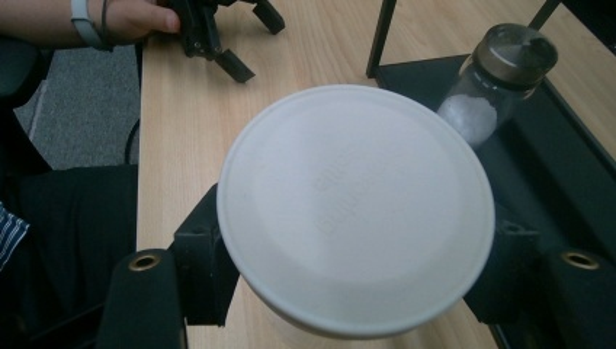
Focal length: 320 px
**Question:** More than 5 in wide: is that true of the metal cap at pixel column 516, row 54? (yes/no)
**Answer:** No.

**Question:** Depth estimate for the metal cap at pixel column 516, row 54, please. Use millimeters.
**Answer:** 223 mm.

